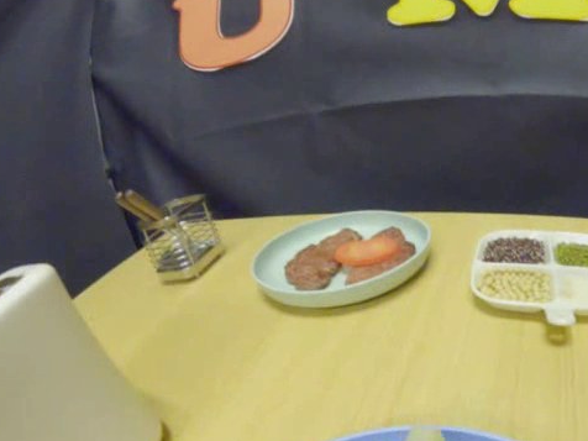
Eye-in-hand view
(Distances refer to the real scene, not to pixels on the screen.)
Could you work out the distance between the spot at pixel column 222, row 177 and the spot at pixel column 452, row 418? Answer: approximately 73.7 cm
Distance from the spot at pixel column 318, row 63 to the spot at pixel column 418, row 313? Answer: approximately 56.3 cm
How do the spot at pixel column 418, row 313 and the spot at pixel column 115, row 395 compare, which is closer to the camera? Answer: the spot at pixel column 115, row 395
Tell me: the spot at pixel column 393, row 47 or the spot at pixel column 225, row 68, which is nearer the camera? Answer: the spot at pixel column 393, row 47
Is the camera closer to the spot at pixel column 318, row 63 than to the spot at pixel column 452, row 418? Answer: no
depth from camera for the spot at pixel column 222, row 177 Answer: approximately 84.8 cm
